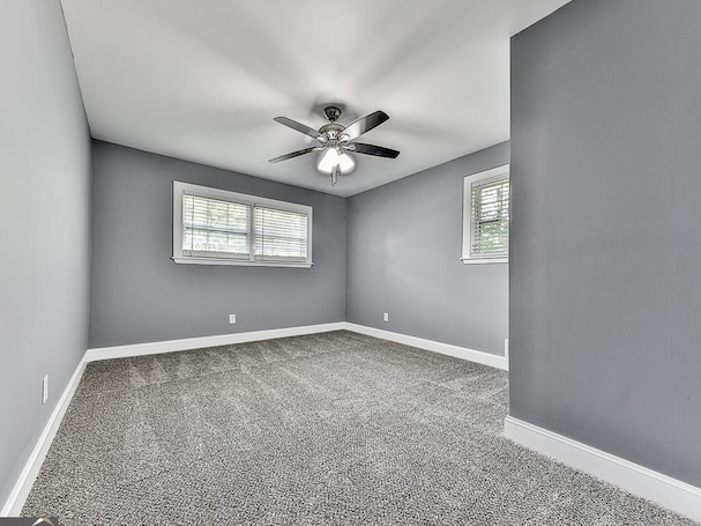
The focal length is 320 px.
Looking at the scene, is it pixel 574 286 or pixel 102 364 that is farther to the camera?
pixel 102 364

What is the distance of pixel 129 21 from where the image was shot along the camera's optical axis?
1.83 m

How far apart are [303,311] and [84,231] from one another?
2.88m

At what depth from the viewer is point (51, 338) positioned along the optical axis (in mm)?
1740

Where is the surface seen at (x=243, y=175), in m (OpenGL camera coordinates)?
(-1.49, 1.21, -4.42)

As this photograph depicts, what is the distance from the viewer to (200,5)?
5.63 ft

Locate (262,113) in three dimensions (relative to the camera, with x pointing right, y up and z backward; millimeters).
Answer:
(-770, 1305, -2807)

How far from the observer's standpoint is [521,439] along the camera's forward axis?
1.82 metres

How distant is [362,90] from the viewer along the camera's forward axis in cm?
246

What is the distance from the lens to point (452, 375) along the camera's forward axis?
308cm

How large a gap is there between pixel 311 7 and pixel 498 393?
2945 millimetres

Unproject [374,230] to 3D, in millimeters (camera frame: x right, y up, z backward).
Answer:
(377, 504, -5010)

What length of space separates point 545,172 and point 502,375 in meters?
2.11

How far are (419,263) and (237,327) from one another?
8.61 feet

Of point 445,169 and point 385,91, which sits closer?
point 385,91

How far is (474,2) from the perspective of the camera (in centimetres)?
172

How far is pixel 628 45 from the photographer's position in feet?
4.92

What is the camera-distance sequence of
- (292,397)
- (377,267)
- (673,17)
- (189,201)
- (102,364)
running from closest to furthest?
1. (673,17)
2. (292,397)
3. (102,364)
4. (189,201)
5. (377,267)

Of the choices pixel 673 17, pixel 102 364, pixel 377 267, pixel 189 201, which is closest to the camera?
pixel 673 17

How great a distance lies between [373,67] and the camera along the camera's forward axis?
7.22 ft

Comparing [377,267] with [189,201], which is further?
[377,267]

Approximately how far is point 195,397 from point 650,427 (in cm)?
270

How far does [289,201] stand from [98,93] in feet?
8.55
